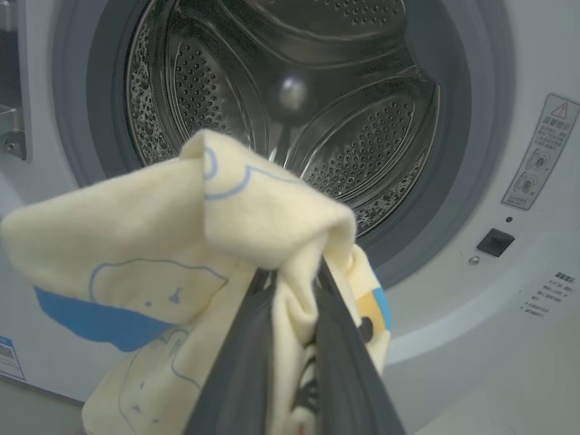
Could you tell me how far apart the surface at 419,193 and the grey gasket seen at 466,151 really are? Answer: 5.6 centimeters
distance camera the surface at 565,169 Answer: 21.0 centimeters
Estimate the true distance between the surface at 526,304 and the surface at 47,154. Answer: 43.1 centimeters
